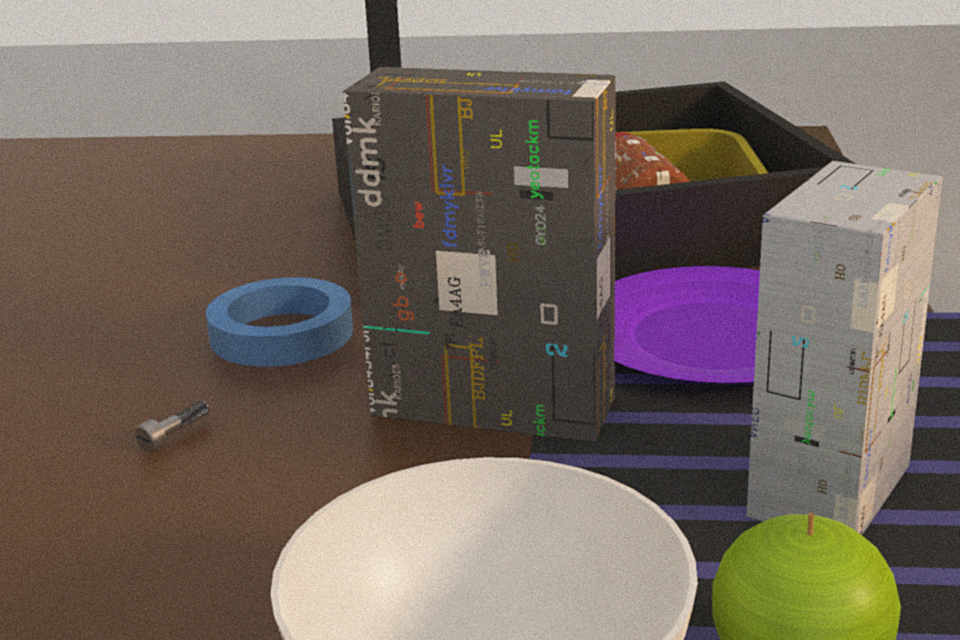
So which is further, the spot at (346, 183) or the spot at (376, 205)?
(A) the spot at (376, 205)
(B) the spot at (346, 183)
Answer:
B
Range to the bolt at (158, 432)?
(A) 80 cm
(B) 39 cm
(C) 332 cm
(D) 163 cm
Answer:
A
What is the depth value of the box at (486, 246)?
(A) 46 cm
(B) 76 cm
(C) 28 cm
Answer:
B
